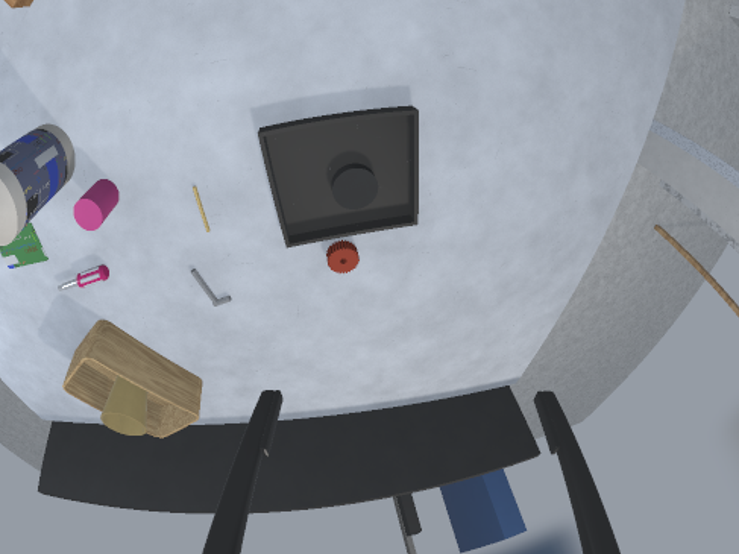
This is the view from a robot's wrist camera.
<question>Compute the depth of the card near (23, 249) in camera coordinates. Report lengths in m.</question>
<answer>About 0.256 m.</answer>
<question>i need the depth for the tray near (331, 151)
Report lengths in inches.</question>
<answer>About 11.3 in.</answer>
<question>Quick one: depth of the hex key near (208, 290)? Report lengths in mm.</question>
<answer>About 354 mm.</answer>
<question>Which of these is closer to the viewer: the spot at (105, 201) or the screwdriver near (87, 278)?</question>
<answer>The spot at (105, 201).</answer>
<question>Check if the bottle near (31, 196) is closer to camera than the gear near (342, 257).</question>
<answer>Yes.</answer>
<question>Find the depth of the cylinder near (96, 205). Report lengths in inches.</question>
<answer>About 8.9 in.</answer>
